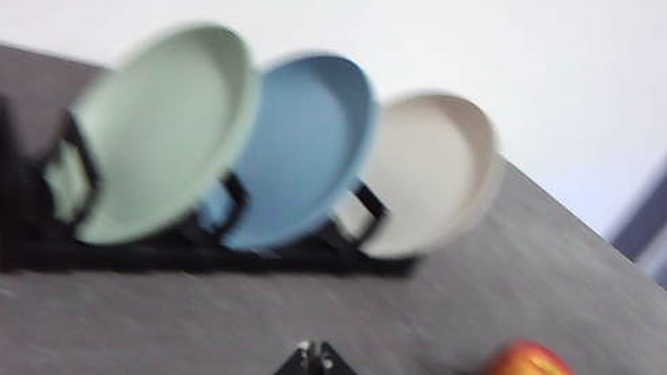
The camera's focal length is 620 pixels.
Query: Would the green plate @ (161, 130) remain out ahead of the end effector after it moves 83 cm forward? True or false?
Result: false
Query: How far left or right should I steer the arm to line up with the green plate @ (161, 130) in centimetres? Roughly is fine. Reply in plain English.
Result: The lateral move that lines the hand up with the green plate @ (161, 130) is 12 cm to the left.
